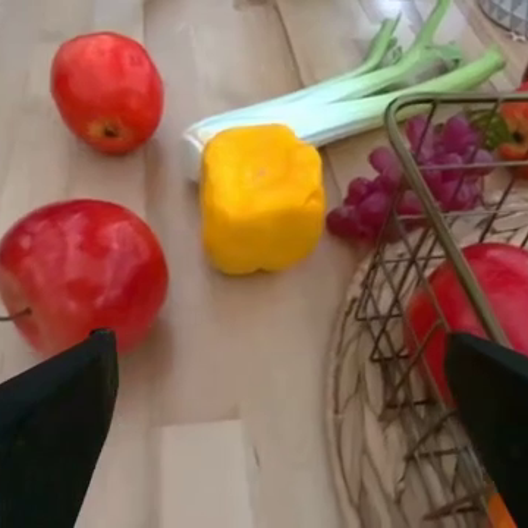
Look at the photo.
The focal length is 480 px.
If this photo were rotated 180 degrees, would the red apple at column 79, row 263 end up left of centre?
1) no 2) yes
=> 1) no
From the camera's angle, does the yellow pepper at column 263, row 195 head right if it's pushed at the red apple?
1) no 2) yes
=> 1) no
